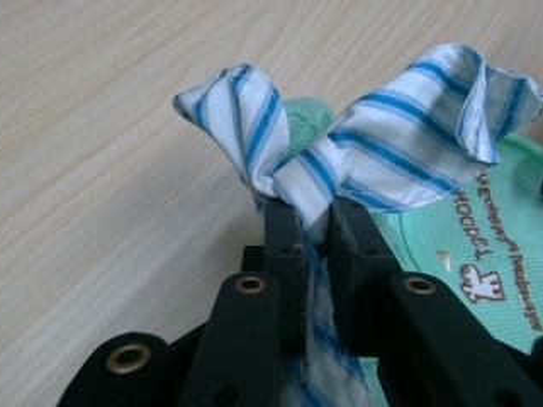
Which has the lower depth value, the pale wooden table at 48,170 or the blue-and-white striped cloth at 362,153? the blue-and-white striped cloth
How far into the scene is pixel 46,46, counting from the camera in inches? ~9.7 inches
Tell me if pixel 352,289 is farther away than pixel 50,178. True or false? false
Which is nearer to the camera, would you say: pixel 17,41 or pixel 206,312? pixel 206,312
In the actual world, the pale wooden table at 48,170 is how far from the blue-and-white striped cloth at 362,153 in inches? ~7.0 inches
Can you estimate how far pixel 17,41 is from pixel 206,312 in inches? ~8.8 inches
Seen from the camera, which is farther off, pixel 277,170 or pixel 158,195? pixel 158,195
